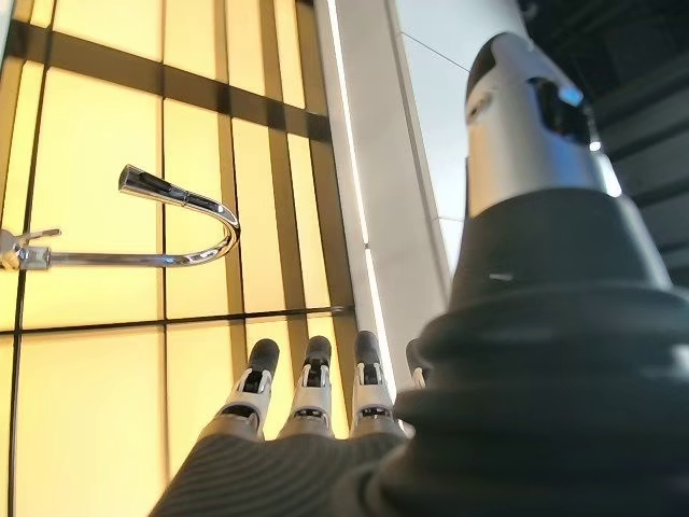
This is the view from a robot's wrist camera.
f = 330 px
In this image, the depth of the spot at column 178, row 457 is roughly 60 cm.
